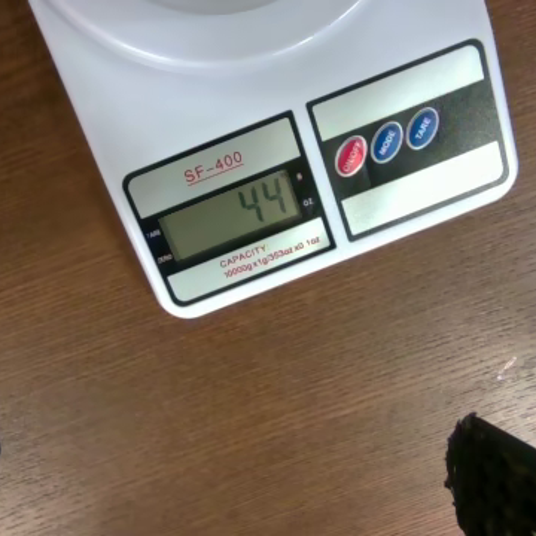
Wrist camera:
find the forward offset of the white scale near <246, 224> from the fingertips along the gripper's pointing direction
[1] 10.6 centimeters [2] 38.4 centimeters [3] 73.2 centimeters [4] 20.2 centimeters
[1] 10.6 centimeters
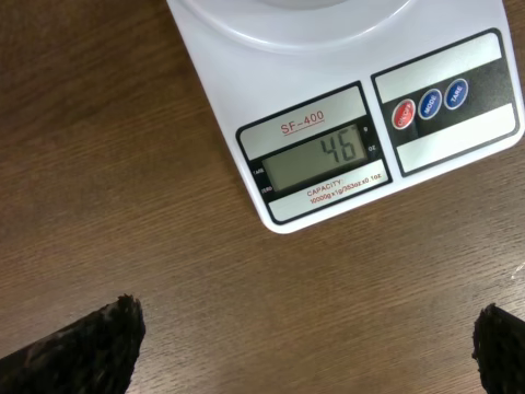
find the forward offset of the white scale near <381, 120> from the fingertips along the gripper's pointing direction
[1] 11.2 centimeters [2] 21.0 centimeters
[1] 11.2 centimeters
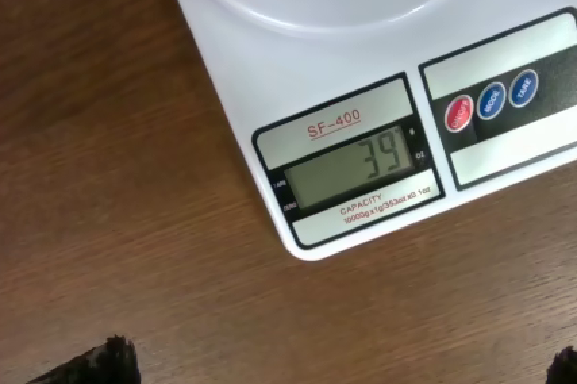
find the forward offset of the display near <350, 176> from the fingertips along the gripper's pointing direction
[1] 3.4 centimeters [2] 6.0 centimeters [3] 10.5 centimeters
[3] 10.5 centimeters
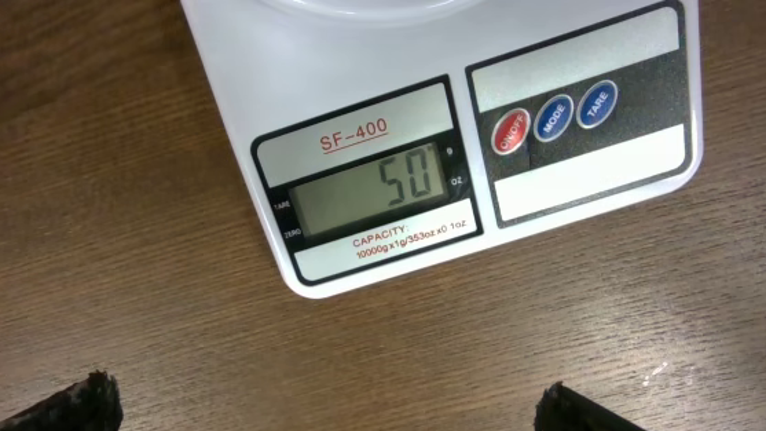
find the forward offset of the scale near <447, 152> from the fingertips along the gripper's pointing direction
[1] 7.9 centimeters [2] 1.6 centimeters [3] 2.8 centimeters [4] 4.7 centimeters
[1] 7.9 centimeters
